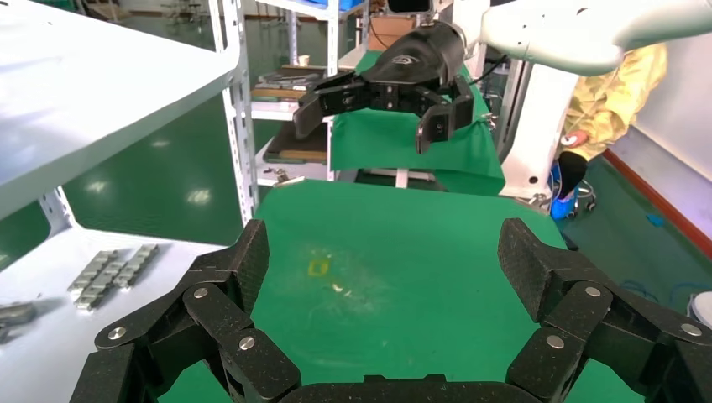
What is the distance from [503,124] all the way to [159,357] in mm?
1805

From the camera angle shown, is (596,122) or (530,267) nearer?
(530,267)

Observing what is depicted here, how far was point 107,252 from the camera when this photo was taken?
2.343 ft

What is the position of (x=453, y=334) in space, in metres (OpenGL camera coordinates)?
(0.127, -0.169, -0.479)

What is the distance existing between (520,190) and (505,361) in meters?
1.522

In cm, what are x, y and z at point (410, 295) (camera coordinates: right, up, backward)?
(7.8, -13.0, -53.4)

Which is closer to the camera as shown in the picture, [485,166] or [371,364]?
[371,364]

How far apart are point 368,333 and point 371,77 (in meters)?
0.321

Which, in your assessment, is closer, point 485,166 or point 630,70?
point 485,166

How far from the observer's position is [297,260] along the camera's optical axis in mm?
583

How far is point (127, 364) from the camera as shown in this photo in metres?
0.082

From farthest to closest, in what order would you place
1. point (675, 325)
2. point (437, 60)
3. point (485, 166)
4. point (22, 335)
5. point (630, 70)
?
1. point (630, 70)
2. point (485, 166)
3. point (22, 335)
4. point (437, 60)
5. point (675, 325)

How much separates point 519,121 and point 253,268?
1.765 meters

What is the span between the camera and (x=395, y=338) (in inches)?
18.48

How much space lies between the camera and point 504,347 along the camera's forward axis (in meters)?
0.467

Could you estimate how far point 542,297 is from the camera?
123mm

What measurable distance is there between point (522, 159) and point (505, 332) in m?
1.438

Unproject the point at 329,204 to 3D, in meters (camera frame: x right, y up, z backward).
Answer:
(-0.054, 0.003, -0.725)

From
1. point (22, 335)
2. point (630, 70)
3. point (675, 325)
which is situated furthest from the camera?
point (630, 70)

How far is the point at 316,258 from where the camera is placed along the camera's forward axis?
0.591 metres

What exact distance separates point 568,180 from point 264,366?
200.1cm

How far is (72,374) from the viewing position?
0.512 metres

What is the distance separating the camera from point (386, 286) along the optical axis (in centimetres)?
54.6
